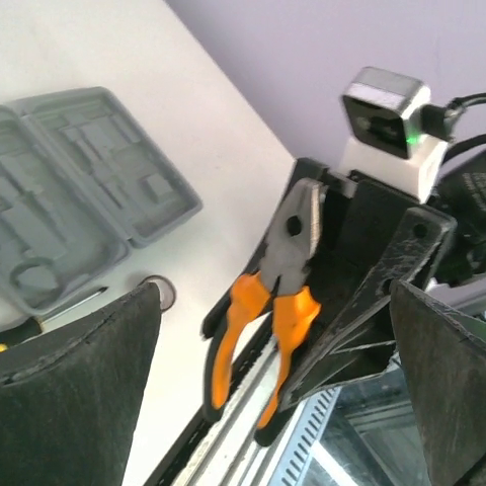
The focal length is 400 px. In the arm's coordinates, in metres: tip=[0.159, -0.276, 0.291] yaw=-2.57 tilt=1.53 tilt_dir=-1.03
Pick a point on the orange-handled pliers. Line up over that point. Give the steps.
Orange-handled pliers: pixel (292, 238)
Going straight down, the gripper lands at: (63, 424)
Error right in the image ≈ 0.016 m
Error up in the image ≈ 0.038 m
Image right, in the arm's axes = (cos(yaw), sin(yaw)) = (cos(-2.57), sin(-2.57)) = (-0.841, -0.541)
Image up, in the arm's axes = (-sin(yaw), cos(yaw)) = (0.541, -0.841)
Move = error right * image right + error up * image up = 0.016 * (-0.841, -0.541) + 0.038 * (0.541, -0.841) = (0.007, -0.041) m
Target = tip + move = (0.159, -0.276) + (0.007, -0.041) = (0.166, -0.317) m
Length of the move = sqrt(0.007^2 + (-0.041)^2) = 0.042 m
Lined up before moving (within 0.02 m)? 0.042 >= 0.02, so no
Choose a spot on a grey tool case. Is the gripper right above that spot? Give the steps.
Grey tool case: pixel (65, 186)
Going straight down, the gripper lands at: (63, 424)
Error right in the image ≈ -0.069 m
Error up in the image ≈ 0.222 m
Image right, in the arm's axes = (cos(yaw), sin(yaw)) = (cos(-2.57), sin(-2.57)) = (-0.841, -0.541)
Image up, in the arm's axes = (-sin(yaw), cos(yaw)) = (0.541, -0.841)
Move = error right * image right + error up * image up = -0.069 * (-0.841, -0.541) + 0.222 * (0.541, -0.841) = (0.178, -0.149) m
Target = tip + move = (0.159, -0.276) + (0.178, -0.149) = (0.337, -0.425) m
Length of the move = sqrt(0.178^2 + (-0.149)^2) = 0.232 m
Lined up (within 0.02 m)? 0.232 >= 0.02, so no
